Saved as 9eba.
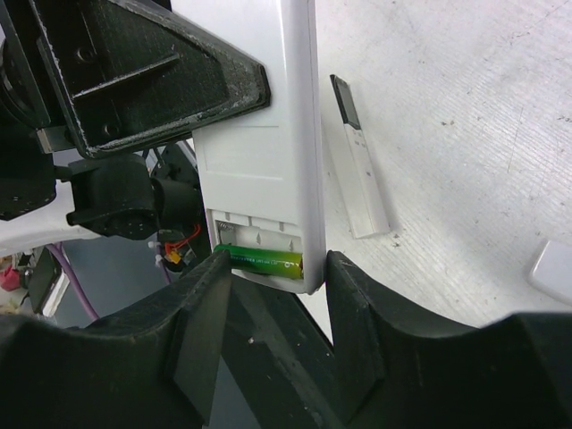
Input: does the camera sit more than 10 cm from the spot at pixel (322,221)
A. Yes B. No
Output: A
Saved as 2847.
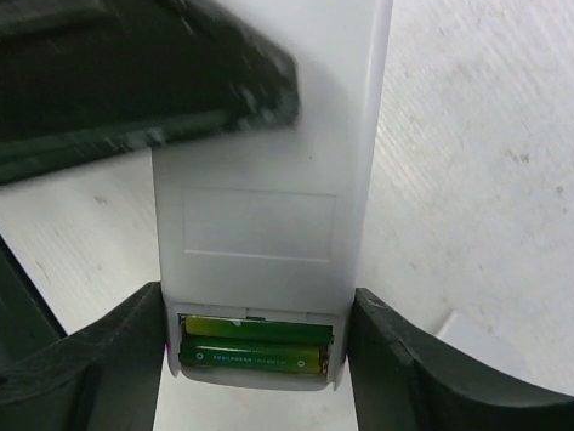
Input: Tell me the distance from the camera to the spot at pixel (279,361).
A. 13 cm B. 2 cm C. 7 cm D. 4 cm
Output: A
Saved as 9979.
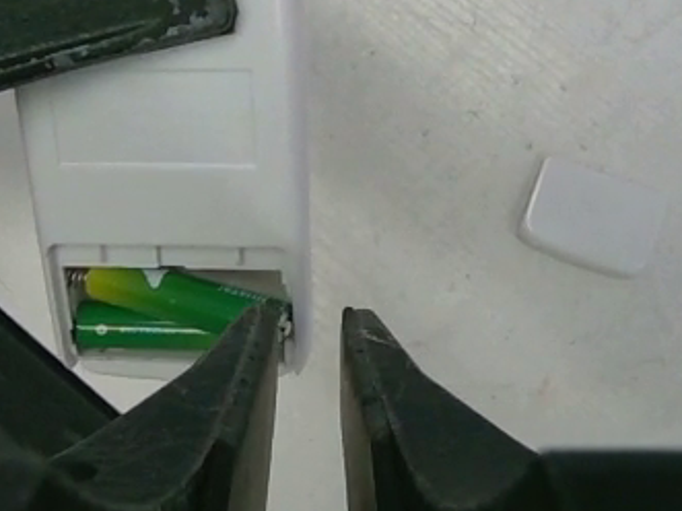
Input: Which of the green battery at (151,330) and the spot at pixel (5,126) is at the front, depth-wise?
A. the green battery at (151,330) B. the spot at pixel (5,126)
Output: A
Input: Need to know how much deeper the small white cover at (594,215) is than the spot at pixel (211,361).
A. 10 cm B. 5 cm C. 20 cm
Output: C
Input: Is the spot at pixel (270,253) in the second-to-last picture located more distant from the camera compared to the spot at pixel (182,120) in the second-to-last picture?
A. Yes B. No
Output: A
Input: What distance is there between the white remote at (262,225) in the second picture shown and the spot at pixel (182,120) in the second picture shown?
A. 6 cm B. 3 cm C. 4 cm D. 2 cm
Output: C
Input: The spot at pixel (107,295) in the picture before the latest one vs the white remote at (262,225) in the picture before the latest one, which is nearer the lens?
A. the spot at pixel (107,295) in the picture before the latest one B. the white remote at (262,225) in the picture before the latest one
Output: B
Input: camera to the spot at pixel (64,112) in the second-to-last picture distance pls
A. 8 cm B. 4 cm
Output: A
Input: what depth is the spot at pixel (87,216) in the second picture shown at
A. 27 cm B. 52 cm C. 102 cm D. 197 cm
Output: A
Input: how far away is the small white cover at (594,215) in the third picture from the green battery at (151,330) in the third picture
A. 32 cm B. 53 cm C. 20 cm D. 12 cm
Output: C
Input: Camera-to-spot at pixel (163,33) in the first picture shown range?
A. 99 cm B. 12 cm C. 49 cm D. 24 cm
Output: B
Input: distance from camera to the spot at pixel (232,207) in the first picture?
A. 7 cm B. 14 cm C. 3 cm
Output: B
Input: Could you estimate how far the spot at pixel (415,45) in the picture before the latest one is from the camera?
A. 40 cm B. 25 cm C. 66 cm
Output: B
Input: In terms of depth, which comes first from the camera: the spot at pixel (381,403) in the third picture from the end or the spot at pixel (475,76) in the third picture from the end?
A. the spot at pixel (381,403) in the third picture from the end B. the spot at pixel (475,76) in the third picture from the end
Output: A
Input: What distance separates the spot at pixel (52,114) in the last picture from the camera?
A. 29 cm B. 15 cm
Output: B
